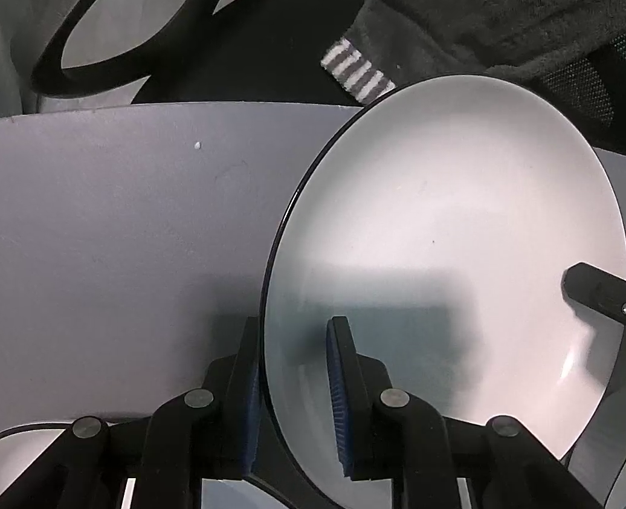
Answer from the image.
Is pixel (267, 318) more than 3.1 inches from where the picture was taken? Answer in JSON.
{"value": true}
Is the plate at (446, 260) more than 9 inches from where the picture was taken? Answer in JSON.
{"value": false}
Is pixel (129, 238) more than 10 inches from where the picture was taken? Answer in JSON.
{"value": false}
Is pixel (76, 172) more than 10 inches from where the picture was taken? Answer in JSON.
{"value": false}
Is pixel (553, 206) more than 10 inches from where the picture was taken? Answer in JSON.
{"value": false}
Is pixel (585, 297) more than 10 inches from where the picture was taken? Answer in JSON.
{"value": false}
